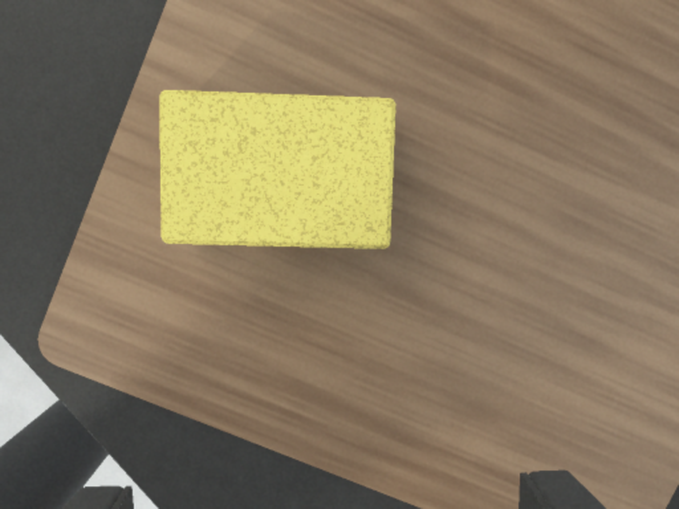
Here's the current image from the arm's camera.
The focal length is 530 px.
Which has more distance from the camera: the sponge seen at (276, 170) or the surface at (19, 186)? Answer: the surface at (19, 186)
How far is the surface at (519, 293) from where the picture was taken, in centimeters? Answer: About 27.9 cm.
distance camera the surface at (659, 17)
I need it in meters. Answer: The depth is 0.265 m.
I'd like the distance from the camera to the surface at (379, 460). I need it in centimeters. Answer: Estimated at 28.8 cm.
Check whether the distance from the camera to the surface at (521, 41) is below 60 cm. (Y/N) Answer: Y
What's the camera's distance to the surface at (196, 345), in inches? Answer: 10.9 in or so.
